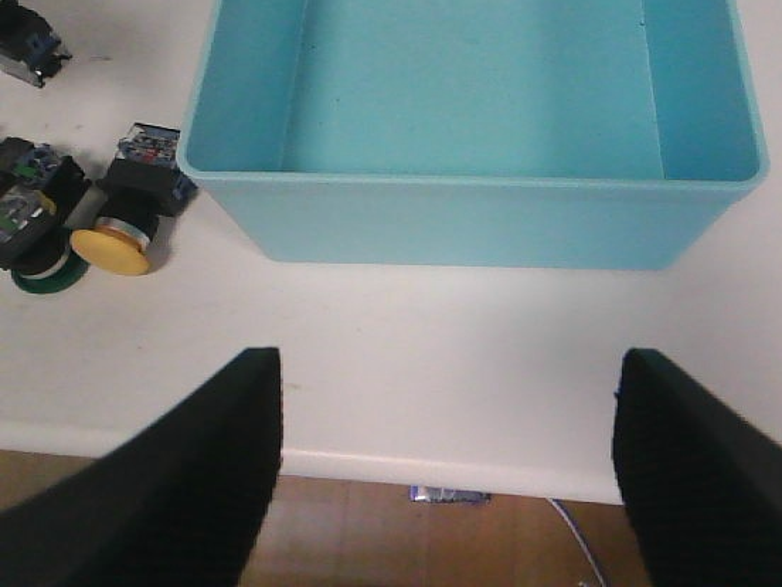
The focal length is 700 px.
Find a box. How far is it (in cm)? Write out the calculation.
Location: (473, 211)
Opposite edges: (197, 87), (750, 87)
Apparent size = 750 - 197 = 553 px
True size ≈ 23.1 cm
Distance = focal length * true size / apparent size = 700 * 23.1 / 553 = 29.2 cm
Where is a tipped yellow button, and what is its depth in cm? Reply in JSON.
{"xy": [114, 250], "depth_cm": 34.3}
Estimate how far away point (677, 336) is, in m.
0.349
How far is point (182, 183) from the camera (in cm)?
37.1
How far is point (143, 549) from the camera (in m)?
0.066
